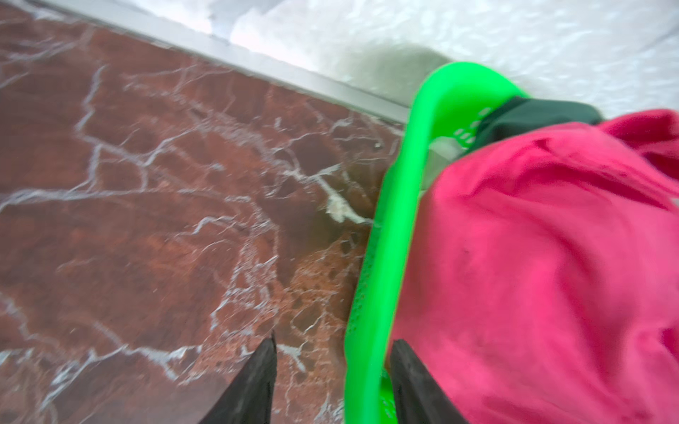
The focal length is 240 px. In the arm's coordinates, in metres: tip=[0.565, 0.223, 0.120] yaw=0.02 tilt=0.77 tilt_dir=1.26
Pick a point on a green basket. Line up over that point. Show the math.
Green basket: pixel (465, 90)
Where the gripper would land: (289, 314)
Error right in the picture ≈ 0.108 m
Error up in the picture ≈ 0.150 m
Picture right, in the arm's axes = (cos(yaw), sin(yaw)) = (cos(0.02), sin(0.02)) = (1.000, 0.020)
Picture up, in the arm's axes = (-sin(yaw), cos(yaw)) = (-0.020, 1.000)
Move = error right * picture right + error up * picture up = 0.108 * (1.000, 0.020) + 0.150 * (-0.020, 1.000) = (0.105, 0.152) m
Target = tip + move = (0.565, 0.223) + (0.105, 0.152) = (0.670, 0.375) m
Length of the move = sqrt(0.105^2 + 0.152^2) = 0.185 m
Lined up before the move (within 0.02 m)? 0.185 >= 0.02, so no
